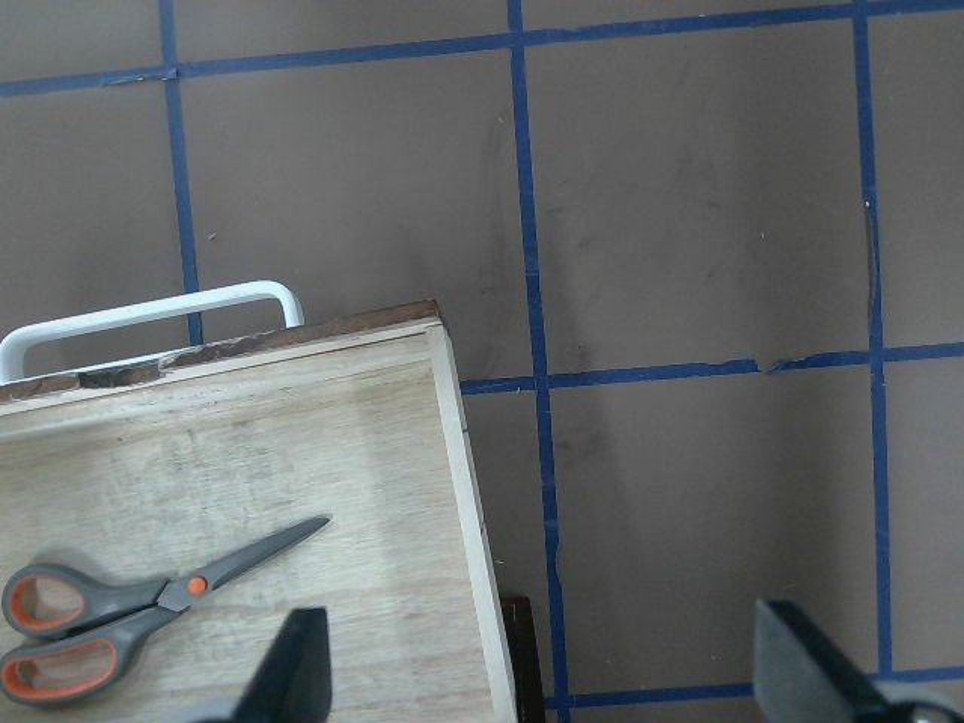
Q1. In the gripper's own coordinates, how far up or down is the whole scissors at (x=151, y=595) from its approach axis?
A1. The TCP, moving up or down in the gripper's own frame to center on the whole scissors at (x=151, y=595), needs to go 9.2 centimeters down.

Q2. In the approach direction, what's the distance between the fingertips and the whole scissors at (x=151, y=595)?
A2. Moving straight along its axis, the tool tip reaches the level of the whole scissors at (x=151, y=595) after 21.2 centimeters.

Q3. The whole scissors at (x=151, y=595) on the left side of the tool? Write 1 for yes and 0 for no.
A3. 1

